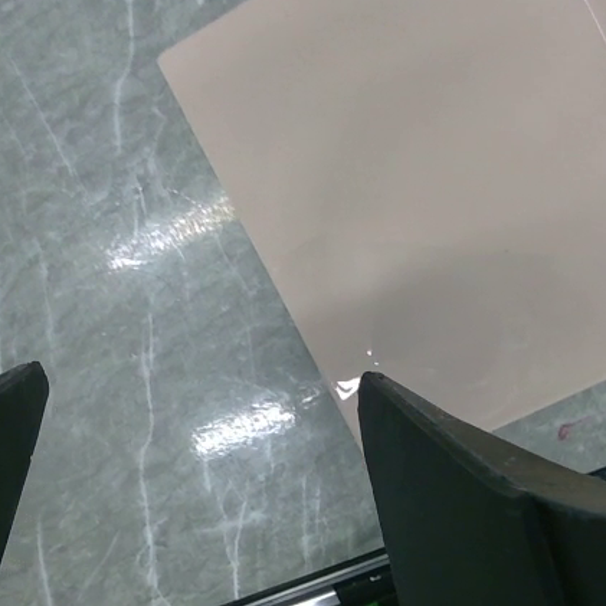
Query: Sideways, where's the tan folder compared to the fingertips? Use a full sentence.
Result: The left-right offset of the tan folder with respect to the end effector is 13.8 cm right.
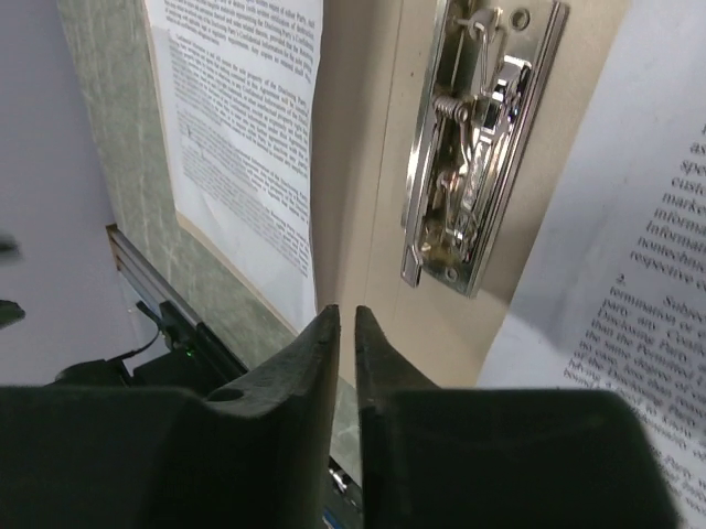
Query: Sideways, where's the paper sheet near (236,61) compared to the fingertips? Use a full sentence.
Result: The left-right offset of the paper sheet near (236,61) with respect to the end effector is 6.2 cm left.
